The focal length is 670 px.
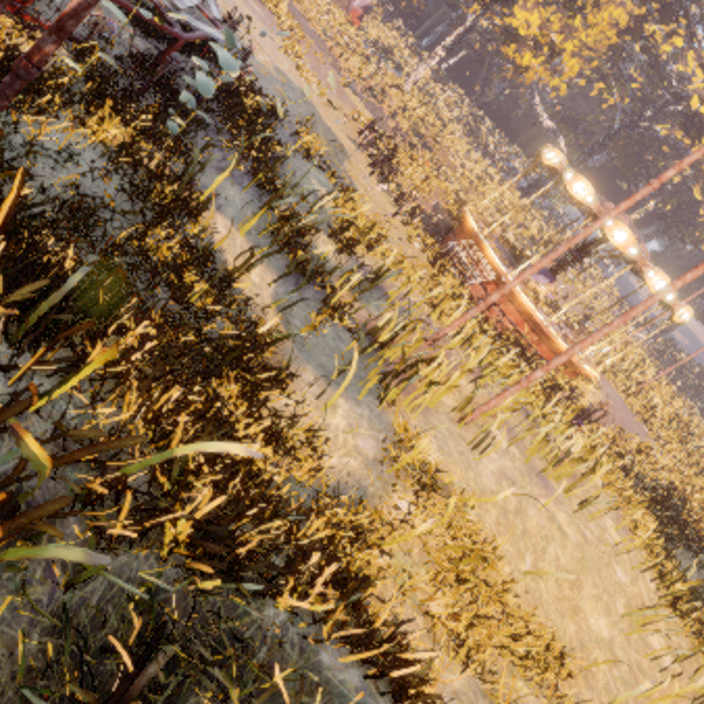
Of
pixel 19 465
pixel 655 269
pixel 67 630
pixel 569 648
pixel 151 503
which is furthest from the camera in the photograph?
pixel 655 269

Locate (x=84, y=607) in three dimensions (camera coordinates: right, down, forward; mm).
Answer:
(-1489, 1365, 3850)

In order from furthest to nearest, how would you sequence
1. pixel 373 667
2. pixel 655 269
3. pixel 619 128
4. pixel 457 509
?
pixel 619 128 → pixel 655 269 → pixel 457 509 → pixel 373 667

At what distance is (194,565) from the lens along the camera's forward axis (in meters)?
4.02

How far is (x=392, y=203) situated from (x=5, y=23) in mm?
14875

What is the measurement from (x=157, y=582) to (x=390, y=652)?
7.09 feet

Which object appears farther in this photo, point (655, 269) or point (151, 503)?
point (655, 269)

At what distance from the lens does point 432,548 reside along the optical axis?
957 centimetres

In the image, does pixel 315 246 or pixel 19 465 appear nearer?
pixel 19 465

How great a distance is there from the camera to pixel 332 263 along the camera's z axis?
45.2 feet

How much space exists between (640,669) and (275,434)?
886cm

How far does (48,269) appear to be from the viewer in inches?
194

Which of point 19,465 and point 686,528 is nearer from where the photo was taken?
point 19,465

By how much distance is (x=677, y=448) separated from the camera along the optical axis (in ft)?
98.0

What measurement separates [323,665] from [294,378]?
557cm

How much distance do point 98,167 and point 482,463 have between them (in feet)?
26.8

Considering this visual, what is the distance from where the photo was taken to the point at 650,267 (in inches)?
833

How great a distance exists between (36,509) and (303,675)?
2.23 m

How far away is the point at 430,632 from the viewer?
8.90 m

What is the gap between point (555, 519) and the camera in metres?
13.1

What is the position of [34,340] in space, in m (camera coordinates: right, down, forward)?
(-2.01, -0.09, 4.12)

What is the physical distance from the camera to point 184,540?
4440mm

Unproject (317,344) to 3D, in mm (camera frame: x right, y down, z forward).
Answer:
(-602, -195, 11078)
